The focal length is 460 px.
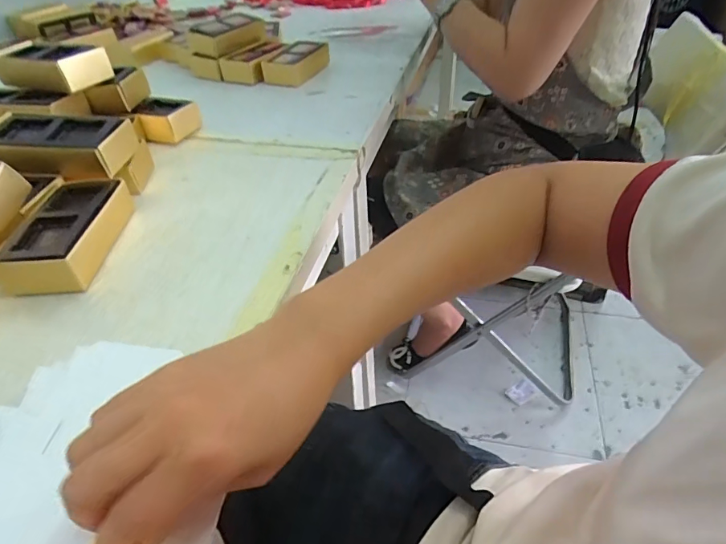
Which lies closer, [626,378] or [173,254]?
[173,254]

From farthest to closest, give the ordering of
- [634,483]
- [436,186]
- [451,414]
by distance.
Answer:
[451,414] → [436,186] → [634,483]

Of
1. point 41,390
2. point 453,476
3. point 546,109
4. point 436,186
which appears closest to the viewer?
point 41,390

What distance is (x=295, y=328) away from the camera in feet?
0.75

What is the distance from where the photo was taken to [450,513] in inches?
12.87

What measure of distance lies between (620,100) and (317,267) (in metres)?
0.56

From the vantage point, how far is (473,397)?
3.562ft

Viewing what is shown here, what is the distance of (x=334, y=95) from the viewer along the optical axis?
25.57 inches

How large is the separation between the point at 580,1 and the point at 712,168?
0.48m

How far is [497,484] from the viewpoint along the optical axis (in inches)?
13.49

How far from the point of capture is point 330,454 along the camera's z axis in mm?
433

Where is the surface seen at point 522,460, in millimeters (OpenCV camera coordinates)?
(346, 408, 979)

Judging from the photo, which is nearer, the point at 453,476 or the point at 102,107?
the point at 453,476

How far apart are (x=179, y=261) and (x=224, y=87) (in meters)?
0.41

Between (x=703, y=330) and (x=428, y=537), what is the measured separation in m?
0.22

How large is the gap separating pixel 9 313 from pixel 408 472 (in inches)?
12.67

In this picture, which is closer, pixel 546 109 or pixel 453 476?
pixel 453 476

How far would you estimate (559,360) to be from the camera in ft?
3.81

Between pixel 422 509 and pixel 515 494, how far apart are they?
0.07m

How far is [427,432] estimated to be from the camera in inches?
16.83

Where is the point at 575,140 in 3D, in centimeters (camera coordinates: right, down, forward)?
(35.0, -21.6, 73.7)

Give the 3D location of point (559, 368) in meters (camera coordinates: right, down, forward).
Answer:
(0.500, 0.245, 1.141)

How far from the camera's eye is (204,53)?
70.4cm
